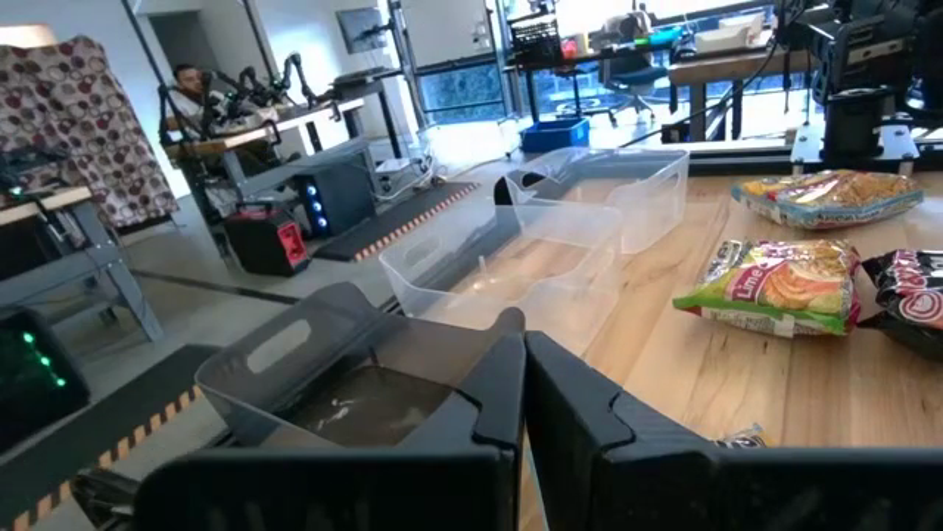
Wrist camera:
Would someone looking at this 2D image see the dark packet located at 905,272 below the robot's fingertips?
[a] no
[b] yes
a

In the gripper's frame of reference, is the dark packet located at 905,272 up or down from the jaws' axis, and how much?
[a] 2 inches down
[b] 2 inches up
a

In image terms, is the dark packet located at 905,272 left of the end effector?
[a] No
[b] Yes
a

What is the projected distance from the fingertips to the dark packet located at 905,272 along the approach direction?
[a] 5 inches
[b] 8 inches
b

